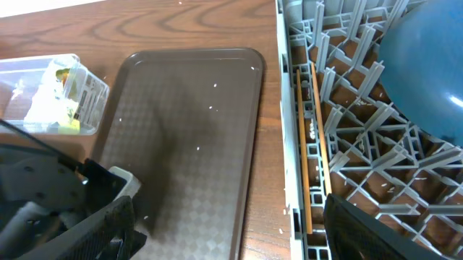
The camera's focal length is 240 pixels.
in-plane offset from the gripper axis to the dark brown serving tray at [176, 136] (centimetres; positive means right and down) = (-9.5, 11.2)
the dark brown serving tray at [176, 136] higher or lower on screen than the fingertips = higher
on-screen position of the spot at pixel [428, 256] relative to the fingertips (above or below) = below
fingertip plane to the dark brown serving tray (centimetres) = 29.6
